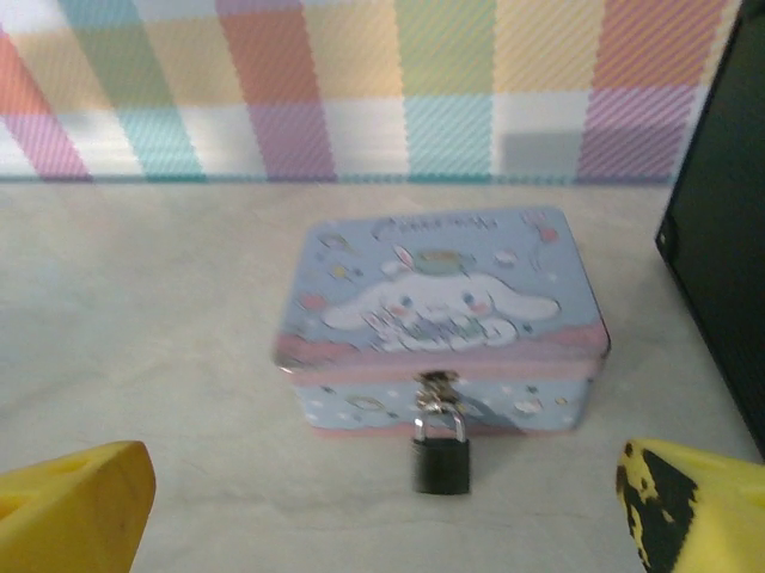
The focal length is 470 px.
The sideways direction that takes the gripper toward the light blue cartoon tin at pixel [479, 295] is right.
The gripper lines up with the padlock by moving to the right.
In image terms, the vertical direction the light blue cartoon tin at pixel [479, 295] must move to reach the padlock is down.
